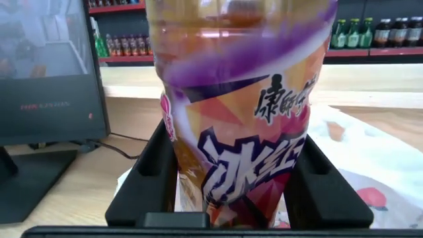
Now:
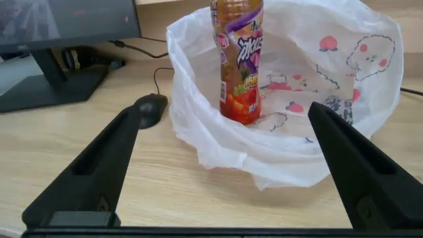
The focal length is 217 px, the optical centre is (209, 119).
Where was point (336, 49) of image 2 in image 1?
[386, 209]
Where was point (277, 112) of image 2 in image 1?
out of view
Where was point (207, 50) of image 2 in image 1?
hidden
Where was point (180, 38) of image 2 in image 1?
hidden
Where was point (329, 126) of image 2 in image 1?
on the gripper
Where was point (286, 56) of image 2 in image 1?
hidden
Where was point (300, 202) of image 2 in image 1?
out of view
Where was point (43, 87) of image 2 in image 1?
out of view
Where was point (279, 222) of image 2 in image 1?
out of view
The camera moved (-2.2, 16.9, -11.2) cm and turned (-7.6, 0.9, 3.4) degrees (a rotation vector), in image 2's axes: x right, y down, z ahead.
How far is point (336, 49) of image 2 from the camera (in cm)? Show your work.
Same point in image 1: (386, 209)
Lens distortion: small
Without the rotation = (386, 209) rotated by (7.6, -0.9, -3.4) degrees = (377, 166)
Parallax in y = 166 - 49 = 117 px
Pixels from centre = 166 - 119 = 47 px
Depth = (focal length * move down - pixels from centre * move ahead) / parallax = (217 * 16.9 - 47 * (-11.2)) / 117 = (3667.3 - (-526.4)) / 117 = 4193.7 / 117 = 35.8 cm
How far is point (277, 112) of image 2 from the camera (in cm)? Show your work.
Same point in image 1: out of view, so can't triangulate
Estimated depth: about 34.7 cm
